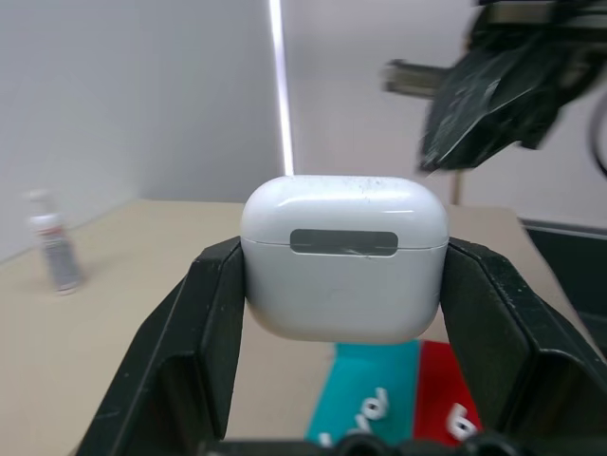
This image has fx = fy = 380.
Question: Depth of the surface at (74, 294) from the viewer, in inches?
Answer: About 19.1 in from the camera.

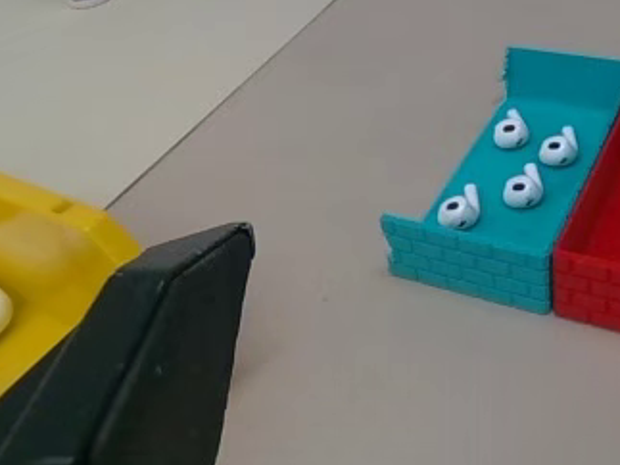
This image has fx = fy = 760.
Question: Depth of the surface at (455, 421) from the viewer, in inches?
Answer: About 10.5 in from the camera.

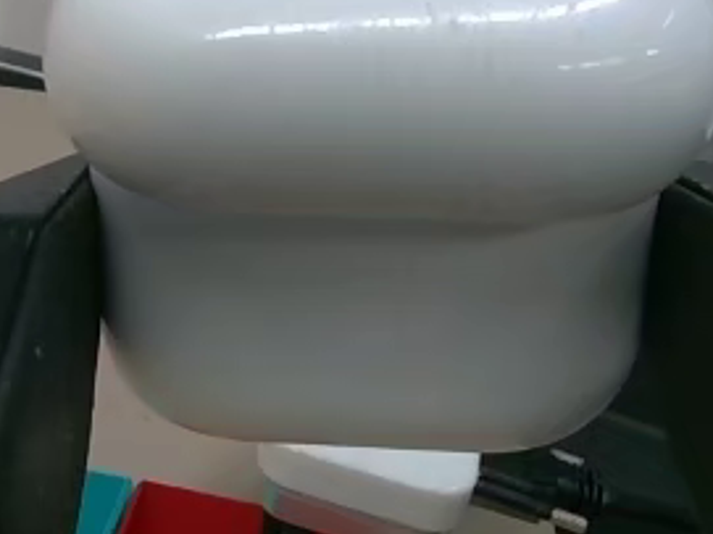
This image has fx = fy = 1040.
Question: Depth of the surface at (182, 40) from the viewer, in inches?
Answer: About 3.0 in from the camera.

